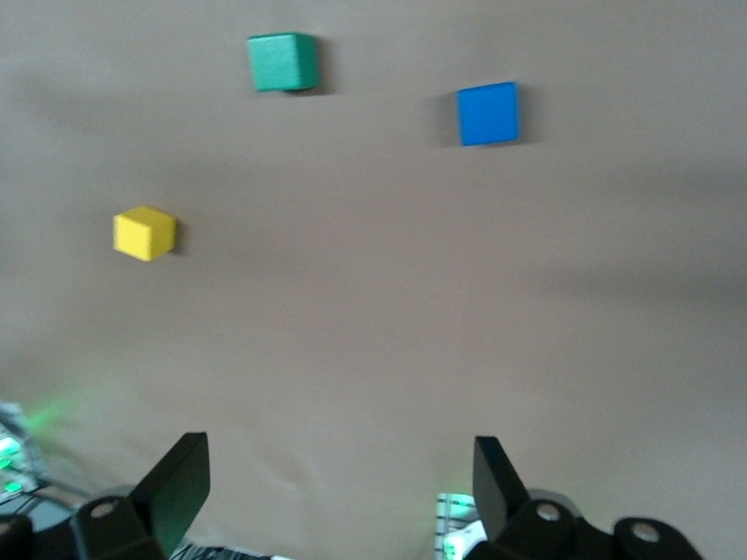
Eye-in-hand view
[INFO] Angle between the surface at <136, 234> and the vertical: 86°
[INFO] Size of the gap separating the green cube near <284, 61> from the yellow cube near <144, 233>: 228 mm
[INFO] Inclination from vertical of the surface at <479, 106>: 84°
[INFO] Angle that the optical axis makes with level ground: 61°
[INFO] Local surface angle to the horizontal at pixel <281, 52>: 1°
